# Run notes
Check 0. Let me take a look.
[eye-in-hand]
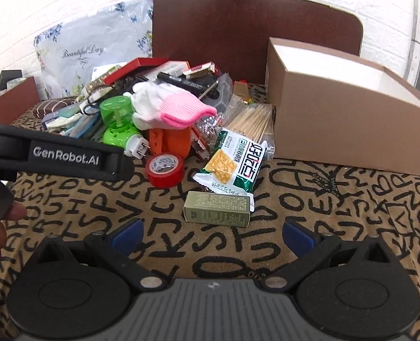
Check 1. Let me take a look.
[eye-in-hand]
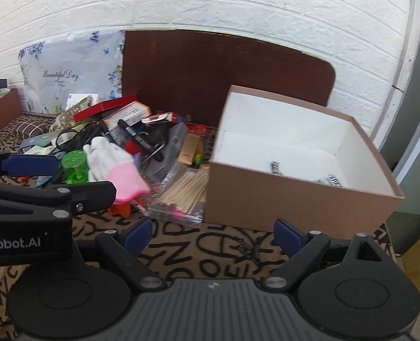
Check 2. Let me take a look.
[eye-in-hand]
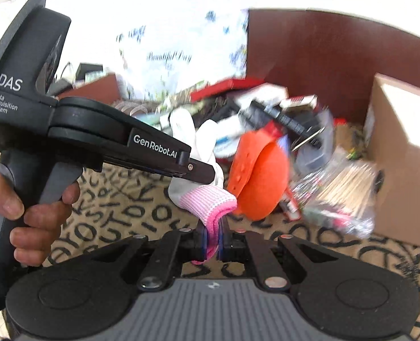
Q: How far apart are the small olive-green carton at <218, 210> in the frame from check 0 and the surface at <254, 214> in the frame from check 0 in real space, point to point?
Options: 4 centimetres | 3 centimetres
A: 4 centimetres
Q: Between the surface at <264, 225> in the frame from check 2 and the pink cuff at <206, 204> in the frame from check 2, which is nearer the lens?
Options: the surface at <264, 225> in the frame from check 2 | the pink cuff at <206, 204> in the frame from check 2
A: the pink cuff at <206, 204> in the frame from check 2
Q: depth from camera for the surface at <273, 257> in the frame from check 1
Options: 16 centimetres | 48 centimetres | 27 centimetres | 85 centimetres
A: 27 centimetres
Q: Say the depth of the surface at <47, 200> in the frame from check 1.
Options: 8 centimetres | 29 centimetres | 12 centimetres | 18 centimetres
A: 8 centimetres
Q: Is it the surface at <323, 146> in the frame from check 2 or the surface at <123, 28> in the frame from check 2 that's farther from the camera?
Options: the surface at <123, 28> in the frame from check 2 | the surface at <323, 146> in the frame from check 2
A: the surface at <123, 28> in the frame from check 2
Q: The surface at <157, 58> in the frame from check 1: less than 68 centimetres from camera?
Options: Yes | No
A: Yes
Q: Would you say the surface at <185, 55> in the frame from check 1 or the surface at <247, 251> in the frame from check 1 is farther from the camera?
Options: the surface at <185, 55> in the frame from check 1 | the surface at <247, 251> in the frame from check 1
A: the surface at <185, 55> in the frame from check 1
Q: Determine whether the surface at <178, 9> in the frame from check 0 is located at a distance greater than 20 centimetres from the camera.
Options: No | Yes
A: Yes
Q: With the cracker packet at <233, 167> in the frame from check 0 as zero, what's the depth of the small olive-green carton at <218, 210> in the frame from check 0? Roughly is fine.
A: -3 centimetres
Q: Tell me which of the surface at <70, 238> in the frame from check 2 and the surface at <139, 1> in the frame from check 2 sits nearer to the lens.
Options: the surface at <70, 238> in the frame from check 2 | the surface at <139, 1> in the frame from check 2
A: the surface at <70, 238> in the frame from check 2
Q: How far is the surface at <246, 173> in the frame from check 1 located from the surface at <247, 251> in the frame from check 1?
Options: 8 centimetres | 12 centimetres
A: 12 centimetres
